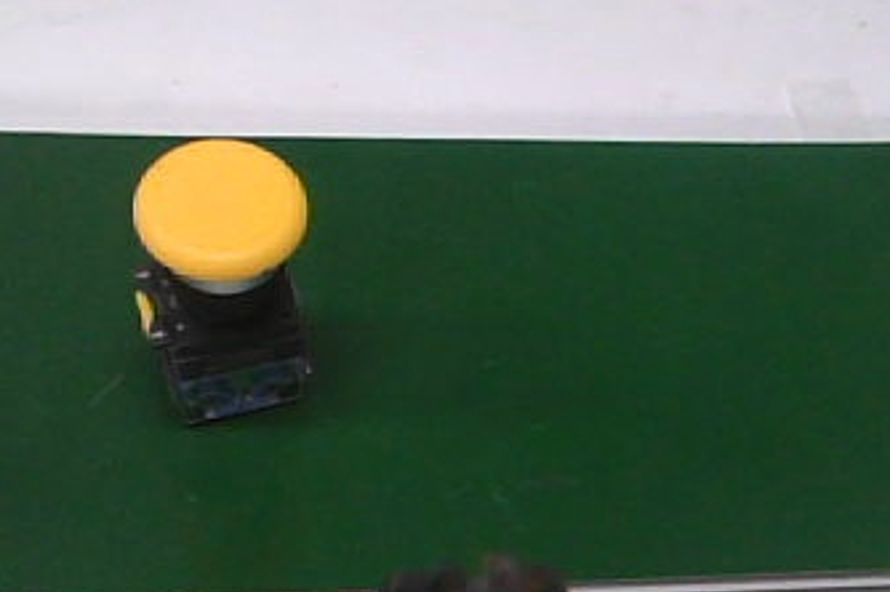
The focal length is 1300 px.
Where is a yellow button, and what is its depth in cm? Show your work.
Position in the image: (219, 204)
Edges: (134, 210), (305, 210)
Size in the image = 305 − 134 = 171 px
Physical size ≈ 3.7 cm
Depth = focal length × physical size / size in the image = 1300 × 3.7 / 171 = 28.1 cm
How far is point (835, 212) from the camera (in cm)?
41.0
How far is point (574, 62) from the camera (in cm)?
52.1
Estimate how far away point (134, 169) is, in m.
0.383
